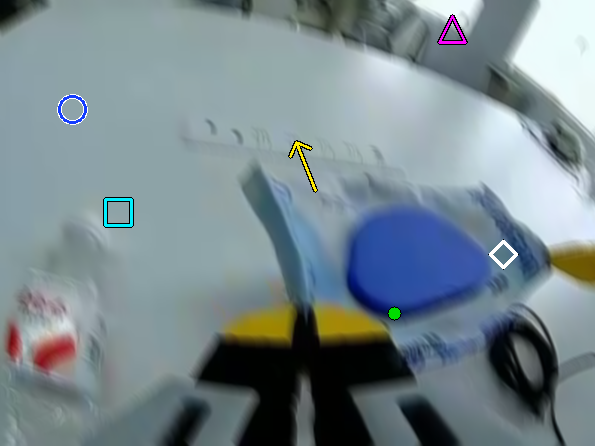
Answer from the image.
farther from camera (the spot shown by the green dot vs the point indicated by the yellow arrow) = point indicated by the yellow arrow
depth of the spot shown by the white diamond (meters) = 0.197
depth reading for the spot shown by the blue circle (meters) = 0.277
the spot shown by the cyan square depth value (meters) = 0.231
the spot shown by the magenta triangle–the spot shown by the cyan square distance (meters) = 3.392
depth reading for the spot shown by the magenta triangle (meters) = 2.452
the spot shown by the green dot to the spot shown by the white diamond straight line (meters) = 0.113
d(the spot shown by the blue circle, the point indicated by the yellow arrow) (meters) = 0.280
